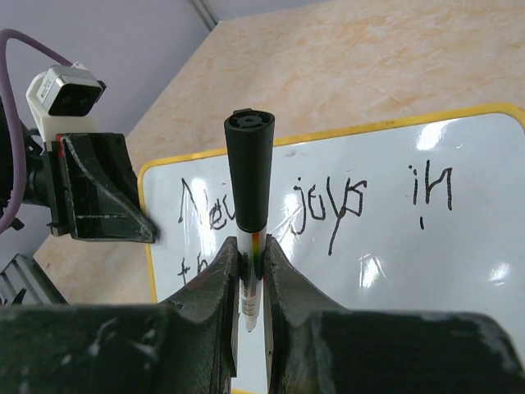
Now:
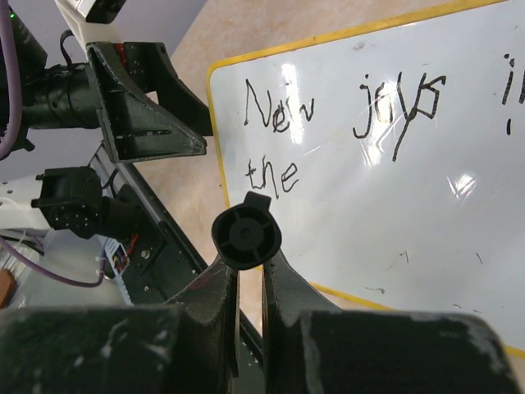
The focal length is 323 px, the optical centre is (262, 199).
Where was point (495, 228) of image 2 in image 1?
hidden
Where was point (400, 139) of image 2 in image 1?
[334, 235]
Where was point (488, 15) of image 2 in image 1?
[391, 136]
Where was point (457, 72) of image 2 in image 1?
[375, 178]
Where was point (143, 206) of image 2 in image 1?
hidden
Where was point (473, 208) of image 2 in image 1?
[405, 297]
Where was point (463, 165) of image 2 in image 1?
[391, 257]
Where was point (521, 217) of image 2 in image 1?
[445, 303]
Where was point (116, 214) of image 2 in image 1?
hidden
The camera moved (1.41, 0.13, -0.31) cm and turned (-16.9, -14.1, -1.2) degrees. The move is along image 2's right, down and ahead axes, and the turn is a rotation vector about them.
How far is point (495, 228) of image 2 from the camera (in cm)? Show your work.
Match in image 1: hidden, so can't triangulate
Estimated depth ≈ 18.7 cm
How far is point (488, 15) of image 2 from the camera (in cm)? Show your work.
Match in image 1: (391, 136)
Lens distortion: small
Corrected for the turn = (391, 136) rotated by (16.9, 14.1, 1.2) degrees = (523, 12)
Shift in x = 523 - 488 = 35 px
Pixels from centre = 523 - 262 = 261 px
Depth = (focal length × move right - pixels from centre × move ahead) / shift = (323 × 1.41 - 261 × (-0.31)) / 35 = (455.43 - (-80.91)) / 35 = 536.34 / 35 = 15.3 cm
